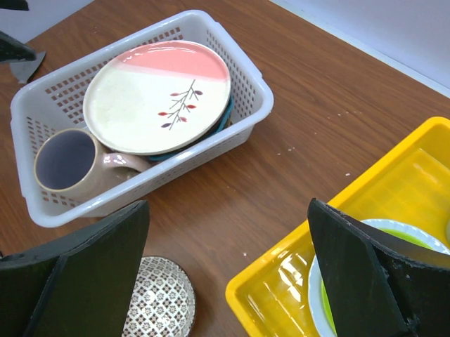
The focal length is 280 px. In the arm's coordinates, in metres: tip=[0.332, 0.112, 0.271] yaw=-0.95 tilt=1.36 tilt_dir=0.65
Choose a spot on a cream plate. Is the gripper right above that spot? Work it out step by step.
Cream plate: at (159, 95)
Going straight down, the gripper lands at: (249, 264)
Error right in the image ≈ -0.118 m
Error up in the image ≈ 0.223 m
Image right, in the arm's axes = (cos(yaw), sin(yaw)) = (cos(-0.95), sin(-0.95)) = (0.582, -0.813)
Image up, in the arm's axes = (-sin(yaw), cos(yaw)) = (0.813, 0.582)
Move = error right * image right + error up * image up = -0.118 * (0.582, -0.813) + 0.223 * (0.813, 0.582) = (0.113, 0.226) m
Target = tip + move = (0.332, 0.112) + (0.113, 0.226) = (0.445, 0.338) m
Distance to move = sqrt(0.113^2 + 0.226^2) = 0.253 m
Lined up (within 0.02 m)? 0.253 >= 0.02, so no
